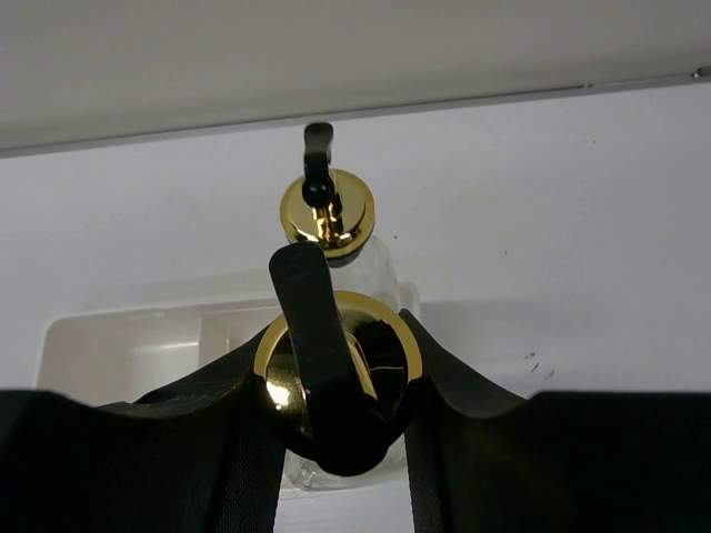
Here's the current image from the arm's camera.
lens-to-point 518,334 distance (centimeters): 39.7
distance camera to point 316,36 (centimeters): 43.0
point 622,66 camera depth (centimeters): 49.6
